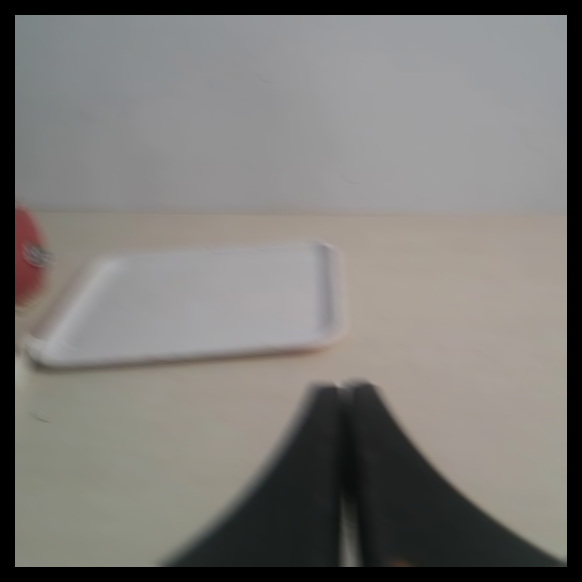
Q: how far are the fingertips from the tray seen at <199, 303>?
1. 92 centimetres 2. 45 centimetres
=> 2.
